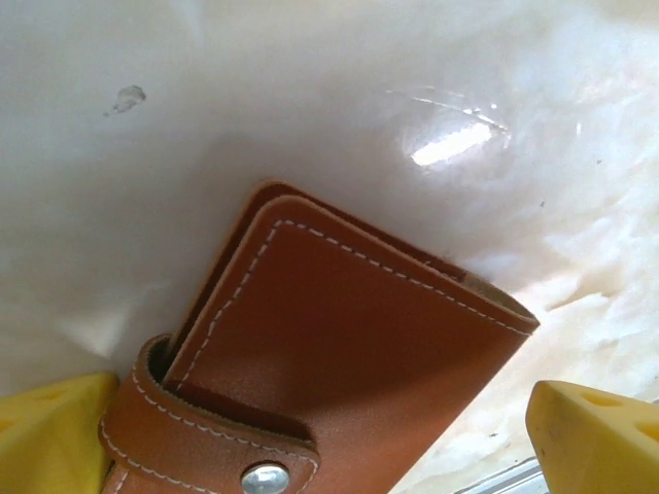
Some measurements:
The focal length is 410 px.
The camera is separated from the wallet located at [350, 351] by 0.077 meters.
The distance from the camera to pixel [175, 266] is 0.082 meters.
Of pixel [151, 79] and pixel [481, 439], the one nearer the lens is pixel [151, 79].
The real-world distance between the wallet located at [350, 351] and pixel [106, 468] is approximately 0.061 meters.
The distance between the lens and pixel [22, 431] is 0.065 meters.
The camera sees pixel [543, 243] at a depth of 0.106 meters.
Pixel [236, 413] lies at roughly 0.078 meters from the camera.
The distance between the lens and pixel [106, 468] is 0.088 meters.
